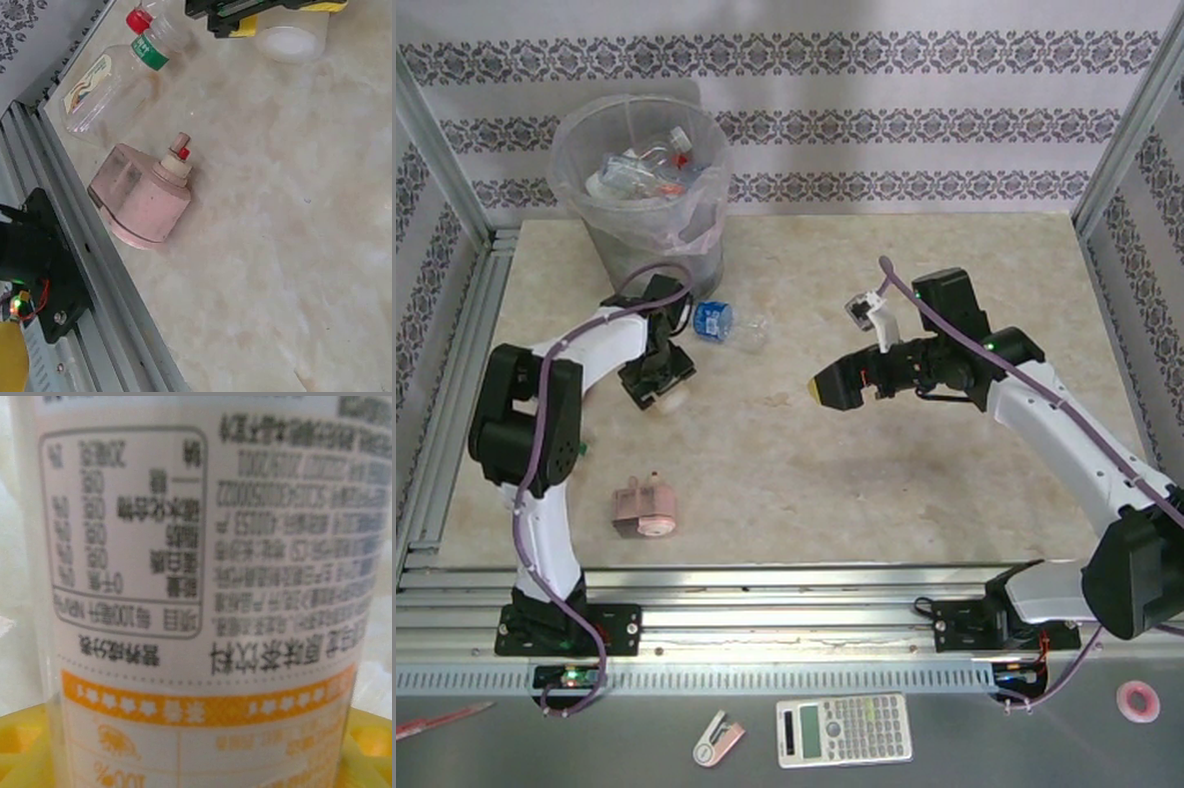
What's the range from the camera to the red cap at <139, 21>? Tell me briefly.
494 mm.
What's the range from the camera to point <223, 46>? Tell me briefly.
451 mm.
What's the range from the camera to point <368, 7>? Tell me briefly.
346 mm.
What's the range from the camera to point <377, 264>? Tell me briefly.
292 mm.
What's the range from the camera to point <284, 18>? Tell me briefly.
330 mm.
